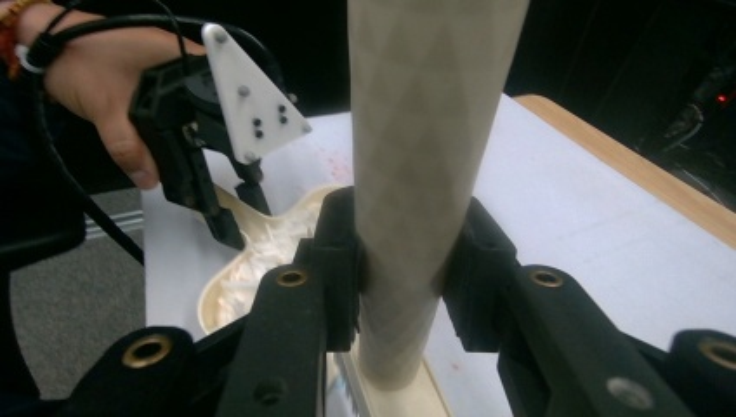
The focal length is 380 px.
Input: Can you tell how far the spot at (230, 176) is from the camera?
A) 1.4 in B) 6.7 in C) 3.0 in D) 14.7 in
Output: D
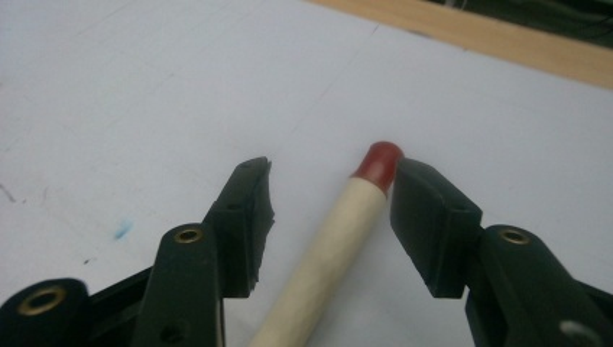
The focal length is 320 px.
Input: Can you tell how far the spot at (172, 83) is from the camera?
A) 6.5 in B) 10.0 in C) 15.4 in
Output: B
